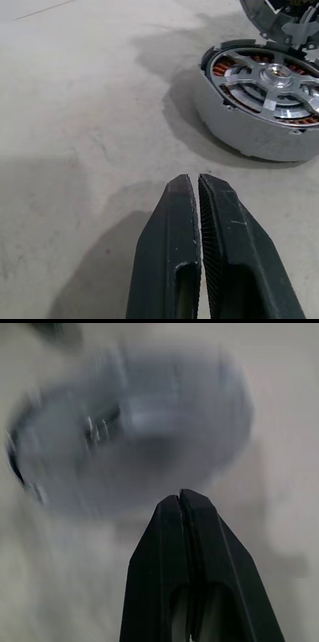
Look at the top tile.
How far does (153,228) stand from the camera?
68 mm

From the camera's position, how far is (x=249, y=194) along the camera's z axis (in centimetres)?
13.2

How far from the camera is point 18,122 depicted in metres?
0.15

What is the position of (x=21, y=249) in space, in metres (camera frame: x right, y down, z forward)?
(-0.056, 0.036, 0.106)

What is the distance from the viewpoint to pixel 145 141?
151 millimetres

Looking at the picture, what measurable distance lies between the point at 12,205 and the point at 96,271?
5.0 cm

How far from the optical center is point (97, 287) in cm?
9.8

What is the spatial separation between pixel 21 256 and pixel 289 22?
197 millimetres

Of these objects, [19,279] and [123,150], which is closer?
[19,279]

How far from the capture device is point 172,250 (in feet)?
0.20

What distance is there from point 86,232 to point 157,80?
0.406 feet

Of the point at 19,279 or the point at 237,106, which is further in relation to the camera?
the point at 237,106

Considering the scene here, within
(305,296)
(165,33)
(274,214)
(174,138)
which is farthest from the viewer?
(165,33)

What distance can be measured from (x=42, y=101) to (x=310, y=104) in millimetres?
159

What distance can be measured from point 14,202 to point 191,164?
87 millimetres

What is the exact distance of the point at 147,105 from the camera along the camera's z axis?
0.567 feet

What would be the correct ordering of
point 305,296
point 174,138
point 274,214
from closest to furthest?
1. point 305,296
2. point 274,214
3. point 174,138

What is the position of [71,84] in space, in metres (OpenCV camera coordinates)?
(-0.060, -0.052, 0.182)

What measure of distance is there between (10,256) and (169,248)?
0.08 metres

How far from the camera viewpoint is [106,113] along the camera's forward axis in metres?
0.17

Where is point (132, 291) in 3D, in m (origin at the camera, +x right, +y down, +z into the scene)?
(-0.006, 0.029, 0.056)

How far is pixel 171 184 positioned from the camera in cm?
8.8
